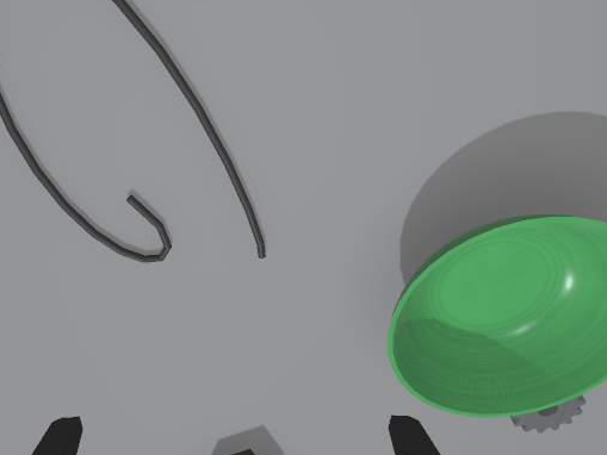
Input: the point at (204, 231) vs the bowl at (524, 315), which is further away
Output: the bowl at (524, 315)
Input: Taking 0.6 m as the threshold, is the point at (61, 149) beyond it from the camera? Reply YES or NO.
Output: NO
